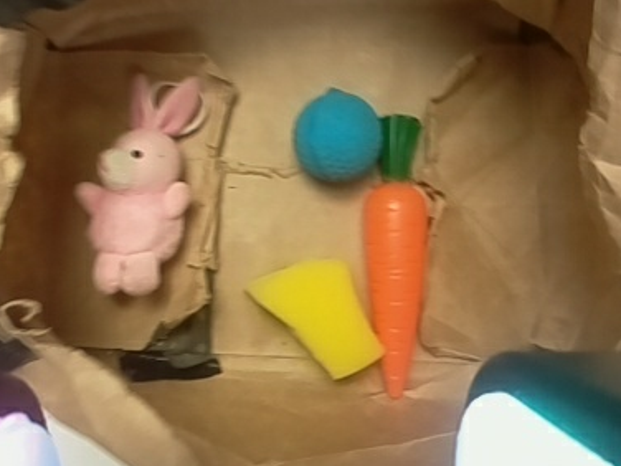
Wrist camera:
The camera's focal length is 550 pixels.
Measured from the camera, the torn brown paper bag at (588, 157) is 0.163 meters away.
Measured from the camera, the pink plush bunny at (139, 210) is 0.241 meters away.
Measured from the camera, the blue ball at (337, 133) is 0.231 meters away.
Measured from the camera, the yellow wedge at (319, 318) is 0.236 meters away.
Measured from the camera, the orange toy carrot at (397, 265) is 0.240 meters away.
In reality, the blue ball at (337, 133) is 0.038 meters wide.
